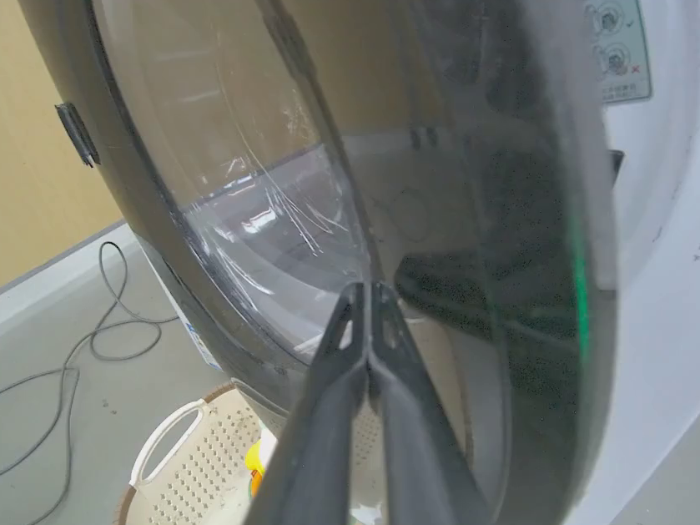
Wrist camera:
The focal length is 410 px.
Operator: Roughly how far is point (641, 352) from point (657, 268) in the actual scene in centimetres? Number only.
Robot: 6.3
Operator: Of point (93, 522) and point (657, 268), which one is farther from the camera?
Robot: point (93, 522)
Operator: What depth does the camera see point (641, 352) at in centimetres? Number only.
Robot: 23.6
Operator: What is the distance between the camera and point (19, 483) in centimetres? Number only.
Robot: 61.8
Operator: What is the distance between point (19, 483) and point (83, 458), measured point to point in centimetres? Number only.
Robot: 9.8
